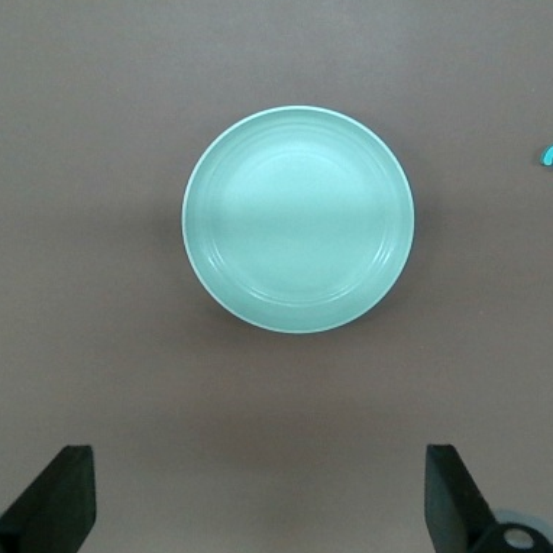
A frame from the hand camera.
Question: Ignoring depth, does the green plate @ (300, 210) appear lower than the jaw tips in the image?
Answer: no

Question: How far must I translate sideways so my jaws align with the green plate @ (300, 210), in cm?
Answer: 1.3 cm to the right

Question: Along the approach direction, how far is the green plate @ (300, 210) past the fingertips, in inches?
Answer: around 13.4 in

